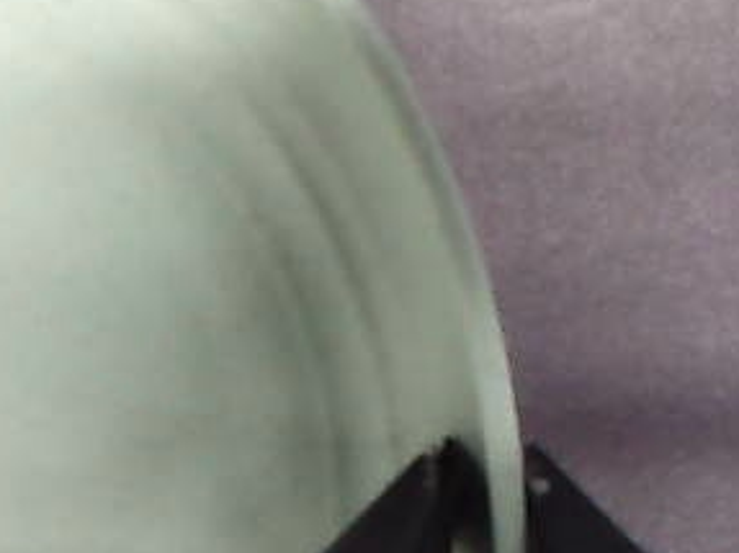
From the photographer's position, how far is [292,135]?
0.507 ft

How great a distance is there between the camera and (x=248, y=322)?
0.17m

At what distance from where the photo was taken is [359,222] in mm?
151

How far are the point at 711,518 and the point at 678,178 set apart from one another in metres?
0.08

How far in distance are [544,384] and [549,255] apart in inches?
1.31

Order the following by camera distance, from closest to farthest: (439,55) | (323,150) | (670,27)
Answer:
(323,150)
(670,27)
(439,55)

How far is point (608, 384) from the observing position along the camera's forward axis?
11.40 inches

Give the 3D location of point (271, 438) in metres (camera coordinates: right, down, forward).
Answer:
(-0.014, 0.023, 0.166)

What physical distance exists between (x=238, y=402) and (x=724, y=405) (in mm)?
150

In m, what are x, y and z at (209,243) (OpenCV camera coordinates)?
(-0.022, -0.005, 0.166)

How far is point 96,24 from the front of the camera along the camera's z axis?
0.16 m

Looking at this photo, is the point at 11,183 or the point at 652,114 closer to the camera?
the point at 11,183

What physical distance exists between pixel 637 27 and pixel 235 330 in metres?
0.17

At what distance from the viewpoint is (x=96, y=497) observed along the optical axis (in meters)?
0.17

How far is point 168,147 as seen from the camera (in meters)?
0.17

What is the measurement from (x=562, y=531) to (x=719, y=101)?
0.20m

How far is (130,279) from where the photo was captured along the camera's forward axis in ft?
0.55

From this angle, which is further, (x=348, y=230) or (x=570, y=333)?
(x=570, y=333)

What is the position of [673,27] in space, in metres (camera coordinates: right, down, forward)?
(0.076, -0.062, 0.285)

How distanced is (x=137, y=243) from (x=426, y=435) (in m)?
0.05

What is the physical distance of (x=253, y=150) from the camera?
0.16m

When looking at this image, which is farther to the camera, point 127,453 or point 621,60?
point 621,60

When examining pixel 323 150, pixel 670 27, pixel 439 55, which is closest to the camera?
pixel 323 150
